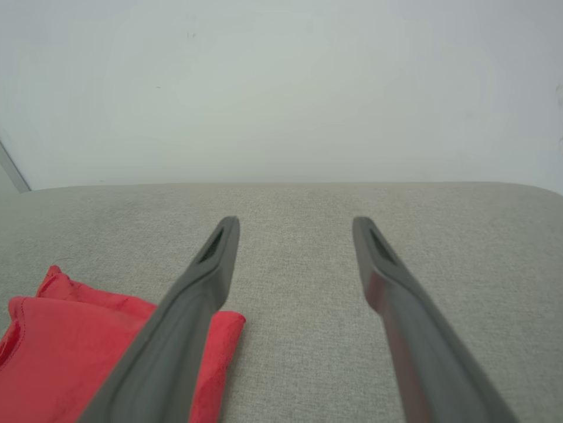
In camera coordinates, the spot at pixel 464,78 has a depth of 52.3 centimetres.
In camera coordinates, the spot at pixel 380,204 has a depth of 41.8 centimetres.
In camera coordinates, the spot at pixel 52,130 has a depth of 76.9 centimetres.
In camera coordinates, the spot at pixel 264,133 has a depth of 65.4 centimetres.
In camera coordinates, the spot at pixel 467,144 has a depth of 58.3 centimetres.
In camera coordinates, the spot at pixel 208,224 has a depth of 41.1 centimetres.
